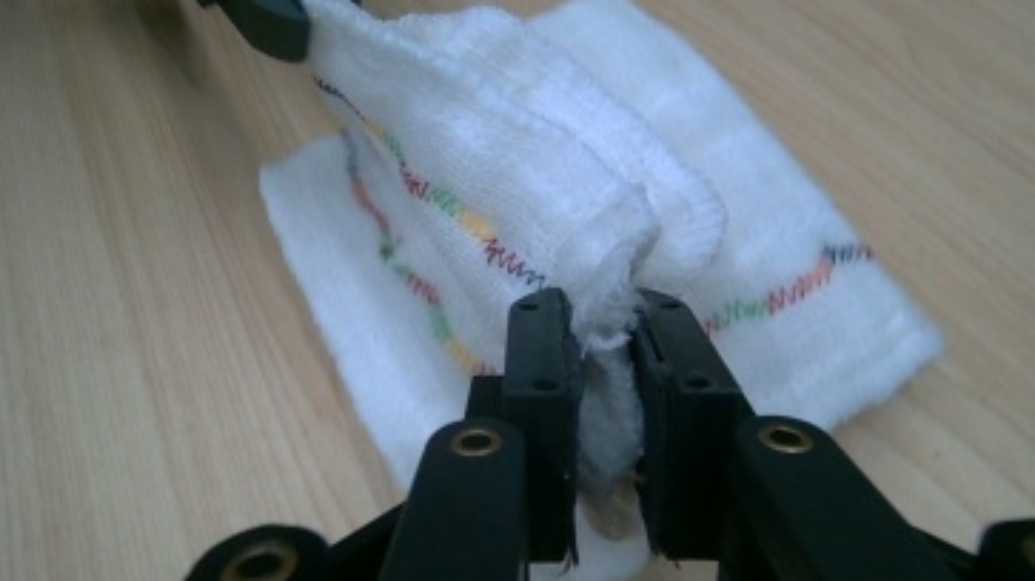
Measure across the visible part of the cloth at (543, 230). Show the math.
True span ≈ 12.2 cm
Endpoints: (352, 389), (723, 82)
Span in the image = √((723 − 352)² + (389 − 82)²) = 482 px
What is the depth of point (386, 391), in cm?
14.6
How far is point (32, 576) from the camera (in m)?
0.131
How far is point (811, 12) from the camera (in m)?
0.234
